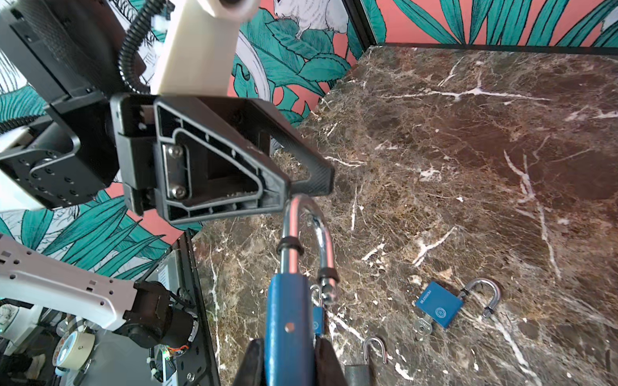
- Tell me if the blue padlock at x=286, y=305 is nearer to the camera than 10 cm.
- Yes.
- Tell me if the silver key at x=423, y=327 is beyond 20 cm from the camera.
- Yes.
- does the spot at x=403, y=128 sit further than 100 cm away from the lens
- No.
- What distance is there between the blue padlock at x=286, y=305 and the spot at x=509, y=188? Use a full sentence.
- The vector from the blue padlock at x=286, y=305 to the spot at x=509, y=188 has a length of 38 cm.
